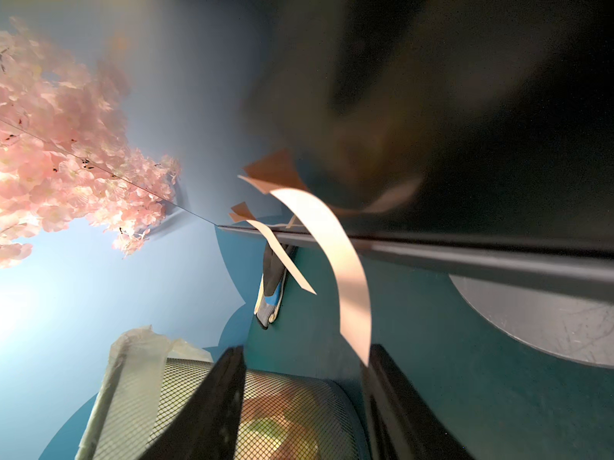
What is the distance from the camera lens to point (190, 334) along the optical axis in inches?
28.88

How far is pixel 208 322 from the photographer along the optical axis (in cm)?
75.2

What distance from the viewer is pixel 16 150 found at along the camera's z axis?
31.9cm

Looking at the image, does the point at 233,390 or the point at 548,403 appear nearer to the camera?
the point at 233,390

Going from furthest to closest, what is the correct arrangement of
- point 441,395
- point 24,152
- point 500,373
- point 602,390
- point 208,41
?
point 24,152, point 441,395, point 500,373, point 602,390, point 208,41

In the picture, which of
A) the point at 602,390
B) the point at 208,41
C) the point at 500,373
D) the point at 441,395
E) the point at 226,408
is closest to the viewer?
the point at 208,41

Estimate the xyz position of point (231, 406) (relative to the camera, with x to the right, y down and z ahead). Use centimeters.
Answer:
(-2.5, 5.4, 8.7)

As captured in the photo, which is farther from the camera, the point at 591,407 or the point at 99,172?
the point at 99,172

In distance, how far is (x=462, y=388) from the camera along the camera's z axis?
0.786ft

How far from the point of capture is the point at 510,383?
0.694 ft

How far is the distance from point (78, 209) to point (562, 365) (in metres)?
0.567

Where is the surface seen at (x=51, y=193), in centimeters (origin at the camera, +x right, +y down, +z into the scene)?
(-36.0, -4.8, 34.6)

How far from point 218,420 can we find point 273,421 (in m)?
0.237

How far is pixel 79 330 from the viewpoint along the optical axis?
2.046 feet

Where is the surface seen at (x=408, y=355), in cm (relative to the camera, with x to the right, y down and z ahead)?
(11.0, 12.6, 29.2)

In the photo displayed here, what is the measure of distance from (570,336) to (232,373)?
8.69 inches

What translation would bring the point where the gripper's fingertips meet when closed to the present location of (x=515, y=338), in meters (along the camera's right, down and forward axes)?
(0.161, 0.031, 0.109)

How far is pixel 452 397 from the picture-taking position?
0.804ft

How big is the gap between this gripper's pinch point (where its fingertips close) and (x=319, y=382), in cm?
31.0

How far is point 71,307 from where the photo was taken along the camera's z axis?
0.611 metres

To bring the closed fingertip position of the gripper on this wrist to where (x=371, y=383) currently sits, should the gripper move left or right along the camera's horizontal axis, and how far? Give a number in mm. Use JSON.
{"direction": "right", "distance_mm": 22}

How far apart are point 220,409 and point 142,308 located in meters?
0.743

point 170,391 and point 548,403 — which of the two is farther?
point 170,391

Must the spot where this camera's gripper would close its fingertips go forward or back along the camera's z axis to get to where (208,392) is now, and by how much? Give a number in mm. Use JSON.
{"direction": "back", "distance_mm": 23}

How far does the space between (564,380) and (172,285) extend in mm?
751

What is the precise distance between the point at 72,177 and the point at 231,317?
1.762 ft

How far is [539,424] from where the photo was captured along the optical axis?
19.3 centimetres
